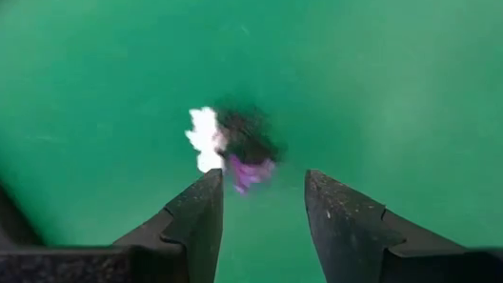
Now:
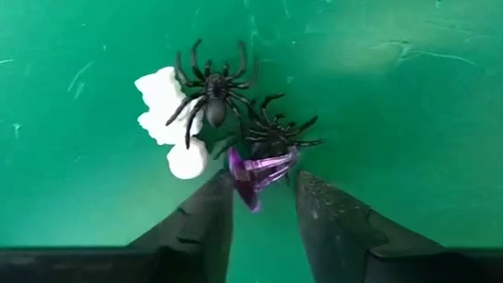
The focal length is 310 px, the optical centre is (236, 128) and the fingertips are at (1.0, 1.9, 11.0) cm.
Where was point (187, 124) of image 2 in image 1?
[218, 139]
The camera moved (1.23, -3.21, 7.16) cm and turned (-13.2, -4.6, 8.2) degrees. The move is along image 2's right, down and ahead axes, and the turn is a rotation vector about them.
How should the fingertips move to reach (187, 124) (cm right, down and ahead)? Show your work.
Same point in image 1: (218, 139)
Lens distortion: small
With the camera's turn undone = (218, 139) rotated by (13.2, 4.6, -8.2) degrees = (239, 68)
Shift in y = 68 - 124 = -56 px
Pixels from centre = 68 - 128 = -60 px
Depth = (focal length * move down - pixels from centre * move ahead) / shift = (310 * (-3.21) - (-60) * 7.16) / (-56) = (-995.1 - (-429.6)) / (-56) = -565.5 / (-56) = 10.1 cm
Right of the camera = (x - centre x) * depth / focal length = (187 - 236) * 10.1 / 310 = -1.6 cm
Down from the camera = (y - centre y) * depth / focal length = (124 - 128) * 10.1 / 310 = -0.1 cm
Offset = (right, down, depth) - fingertips = (-1.6, -0.1, 10.1) - (1.0, 1.9, 11.0) = (-2.6, -2.0, -0.9) cm
Would closing now pinch that exact spot? no
